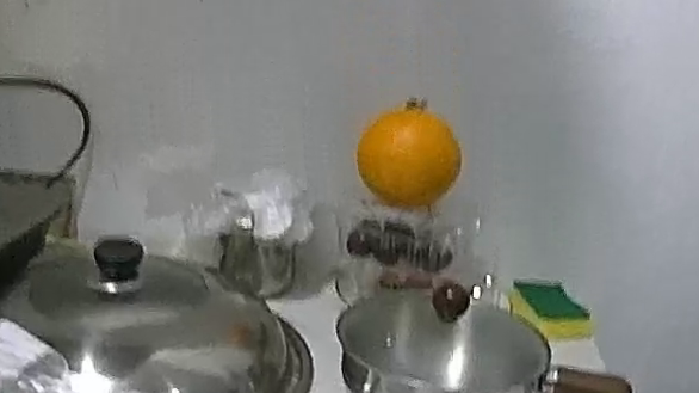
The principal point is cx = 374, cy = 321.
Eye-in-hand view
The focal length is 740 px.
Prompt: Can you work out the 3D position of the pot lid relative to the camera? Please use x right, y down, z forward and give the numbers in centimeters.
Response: (-16.4, 2.4, 54.3)

